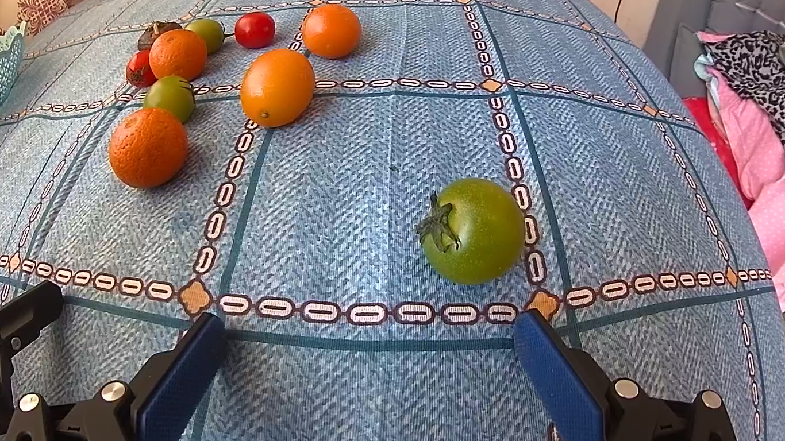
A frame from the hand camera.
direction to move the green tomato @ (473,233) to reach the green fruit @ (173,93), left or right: left
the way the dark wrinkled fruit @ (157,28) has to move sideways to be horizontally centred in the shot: right.
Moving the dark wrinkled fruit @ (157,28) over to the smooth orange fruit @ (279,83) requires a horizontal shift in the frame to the right.
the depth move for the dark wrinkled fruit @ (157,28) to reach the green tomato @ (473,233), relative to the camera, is closer
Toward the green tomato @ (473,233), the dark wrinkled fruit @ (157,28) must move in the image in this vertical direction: down.
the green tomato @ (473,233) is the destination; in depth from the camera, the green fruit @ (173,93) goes closer
